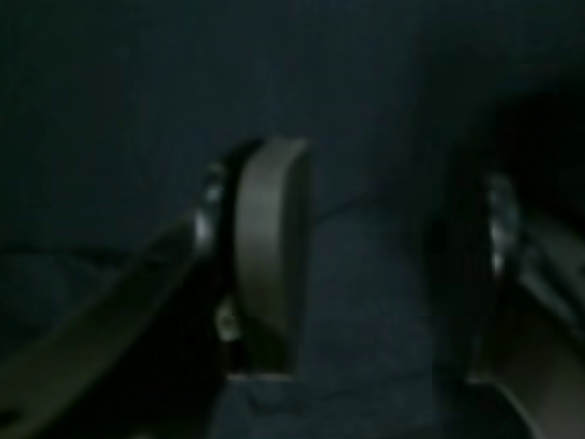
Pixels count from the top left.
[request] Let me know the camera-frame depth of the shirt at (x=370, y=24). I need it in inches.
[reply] 7.2 inches
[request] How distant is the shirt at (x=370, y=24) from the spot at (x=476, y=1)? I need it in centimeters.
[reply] 3.9 centimeters
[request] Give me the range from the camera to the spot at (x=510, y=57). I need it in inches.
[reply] 6.0 inches
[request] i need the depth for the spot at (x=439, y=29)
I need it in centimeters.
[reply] 16.6 centimeters
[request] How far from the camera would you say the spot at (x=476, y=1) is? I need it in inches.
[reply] 6.2 inches
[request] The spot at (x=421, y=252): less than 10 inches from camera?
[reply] yep
